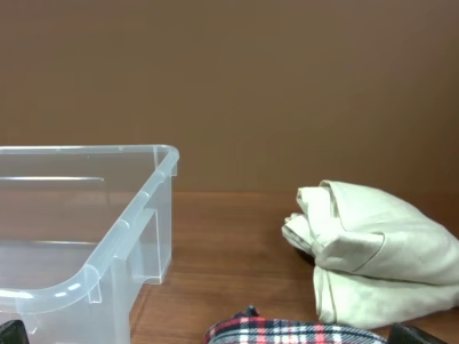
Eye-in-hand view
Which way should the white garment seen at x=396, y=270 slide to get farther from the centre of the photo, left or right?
right
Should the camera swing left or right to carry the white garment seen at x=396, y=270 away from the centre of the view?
left
